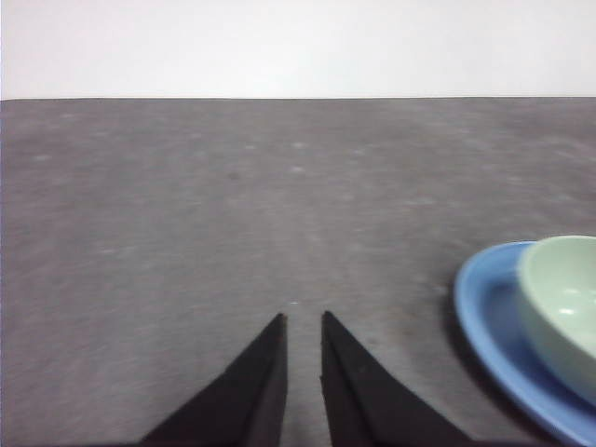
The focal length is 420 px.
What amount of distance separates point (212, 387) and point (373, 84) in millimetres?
730

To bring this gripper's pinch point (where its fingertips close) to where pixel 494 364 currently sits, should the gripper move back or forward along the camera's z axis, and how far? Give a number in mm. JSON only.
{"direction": "forward", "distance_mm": 131}

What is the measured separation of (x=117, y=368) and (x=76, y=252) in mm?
132

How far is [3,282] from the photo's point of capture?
316mm

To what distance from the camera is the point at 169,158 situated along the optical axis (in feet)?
1.666

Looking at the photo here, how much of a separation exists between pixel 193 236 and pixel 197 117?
30.1 cm

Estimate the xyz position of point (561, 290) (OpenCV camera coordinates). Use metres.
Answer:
(0.192, 0.050, 0.318)

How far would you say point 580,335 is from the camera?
0.999ft

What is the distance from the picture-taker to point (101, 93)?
65.4cm

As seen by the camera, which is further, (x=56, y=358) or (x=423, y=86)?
(x=423, y=86)

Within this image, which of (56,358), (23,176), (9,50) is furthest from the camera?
(9,50)

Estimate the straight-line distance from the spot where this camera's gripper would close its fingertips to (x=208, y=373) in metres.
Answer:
0.164

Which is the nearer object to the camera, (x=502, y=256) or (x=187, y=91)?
(x=502, y=256)

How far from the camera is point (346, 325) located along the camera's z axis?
30.2 cm

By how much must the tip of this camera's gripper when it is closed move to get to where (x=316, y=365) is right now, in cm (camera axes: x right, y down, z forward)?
(0.6, 6.1, 14.8)

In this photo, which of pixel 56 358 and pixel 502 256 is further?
pixel 502 256

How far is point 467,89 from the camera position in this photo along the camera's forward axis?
2.604 ft

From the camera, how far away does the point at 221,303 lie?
313 millimetres

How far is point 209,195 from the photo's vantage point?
44.2 cm

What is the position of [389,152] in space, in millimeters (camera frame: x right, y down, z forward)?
(114, -96, 568)

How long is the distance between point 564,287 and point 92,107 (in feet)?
2.078

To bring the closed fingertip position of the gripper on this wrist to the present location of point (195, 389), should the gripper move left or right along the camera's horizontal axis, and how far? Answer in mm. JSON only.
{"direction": "left", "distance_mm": 66}

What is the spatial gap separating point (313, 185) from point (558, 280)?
0.254m

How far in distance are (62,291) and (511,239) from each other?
39.0 centimetres

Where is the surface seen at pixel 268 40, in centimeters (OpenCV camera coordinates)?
(-5.7, -28.7, 66.4)

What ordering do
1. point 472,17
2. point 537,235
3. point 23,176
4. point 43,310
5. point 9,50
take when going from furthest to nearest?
1. point 472,17
2. point 9,50
3. point 23,176
4. point 537,235
5. point 43,310

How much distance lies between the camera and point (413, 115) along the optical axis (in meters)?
0.699
